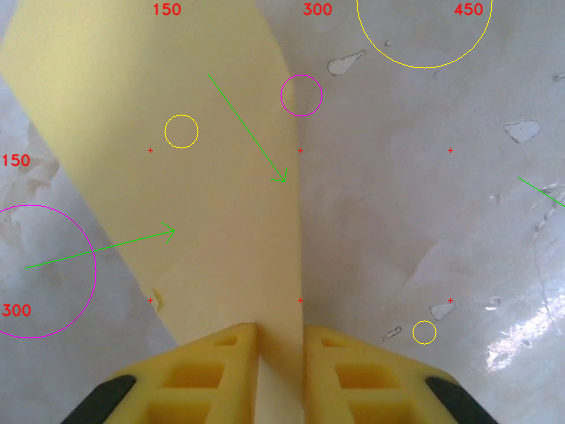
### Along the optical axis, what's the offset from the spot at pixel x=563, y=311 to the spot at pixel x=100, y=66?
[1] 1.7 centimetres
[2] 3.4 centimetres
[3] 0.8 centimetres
[2] 3.4 centimetres

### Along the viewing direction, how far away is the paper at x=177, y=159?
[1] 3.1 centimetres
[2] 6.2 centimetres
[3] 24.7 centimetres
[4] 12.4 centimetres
[4] 12.4 centimetres

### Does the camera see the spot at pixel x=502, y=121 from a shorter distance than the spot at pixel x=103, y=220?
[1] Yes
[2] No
[1] Yes

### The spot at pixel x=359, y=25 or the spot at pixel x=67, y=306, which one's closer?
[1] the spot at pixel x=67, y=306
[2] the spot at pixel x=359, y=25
[2] the spot at pixel x=359, y=25

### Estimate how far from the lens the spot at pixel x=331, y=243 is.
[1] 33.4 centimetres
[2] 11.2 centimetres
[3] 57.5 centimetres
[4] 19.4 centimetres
[2] 11.2 centimetres

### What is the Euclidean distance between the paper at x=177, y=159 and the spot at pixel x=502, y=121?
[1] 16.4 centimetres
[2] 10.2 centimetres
[2] 10.2 centimetres

